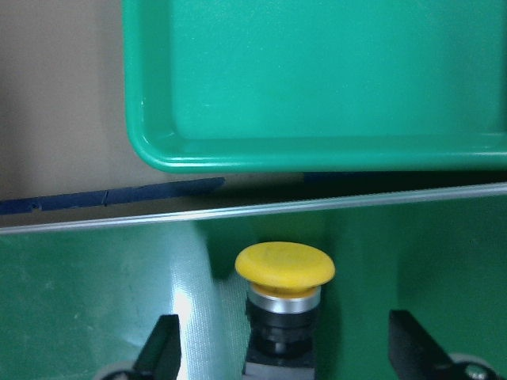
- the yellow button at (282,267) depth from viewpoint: 15.3 cm
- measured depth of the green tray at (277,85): 22.7 cm
